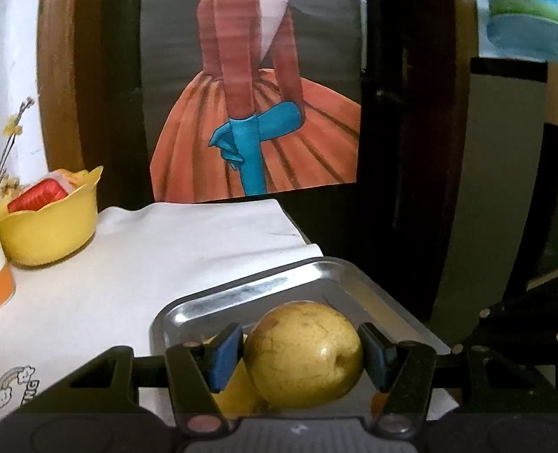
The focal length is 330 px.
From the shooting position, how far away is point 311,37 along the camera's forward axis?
0.767 meters

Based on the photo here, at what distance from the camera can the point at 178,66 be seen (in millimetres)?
696

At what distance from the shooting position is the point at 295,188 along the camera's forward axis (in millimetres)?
925

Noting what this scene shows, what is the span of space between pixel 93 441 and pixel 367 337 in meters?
0.117

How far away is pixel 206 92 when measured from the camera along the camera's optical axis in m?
0.745

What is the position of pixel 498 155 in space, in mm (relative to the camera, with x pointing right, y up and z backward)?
(473, 165, -582)

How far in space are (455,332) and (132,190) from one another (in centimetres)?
95.2

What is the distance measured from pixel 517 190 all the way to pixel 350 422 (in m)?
0.697

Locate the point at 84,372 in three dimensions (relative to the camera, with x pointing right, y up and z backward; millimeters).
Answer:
(-57, -40, -75)

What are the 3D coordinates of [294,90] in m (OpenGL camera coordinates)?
(0.036, 0.361, -0.813)

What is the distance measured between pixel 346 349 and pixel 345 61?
2.893ft

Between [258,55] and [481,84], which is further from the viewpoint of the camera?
[258,55]

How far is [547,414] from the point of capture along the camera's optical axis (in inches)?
1.67

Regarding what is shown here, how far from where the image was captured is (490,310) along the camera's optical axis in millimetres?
152

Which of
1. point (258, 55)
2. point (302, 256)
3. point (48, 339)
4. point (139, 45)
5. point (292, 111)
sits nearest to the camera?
point (48, 339)

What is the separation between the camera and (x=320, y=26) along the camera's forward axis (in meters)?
0.760

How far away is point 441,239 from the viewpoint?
815 millimetres

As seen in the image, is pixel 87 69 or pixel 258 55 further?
pixel 258 55

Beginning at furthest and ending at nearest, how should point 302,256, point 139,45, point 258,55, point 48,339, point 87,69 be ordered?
point 258,55 → point 139,45 → point 87,69 → point 302,256 → point 48,339

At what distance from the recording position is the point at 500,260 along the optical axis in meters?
0.613

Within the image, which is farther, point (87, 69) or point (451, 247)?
point (451, 247)

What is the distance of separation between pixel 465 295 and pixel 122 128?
0.965m

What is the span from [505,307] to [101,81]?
82.0 centimetres
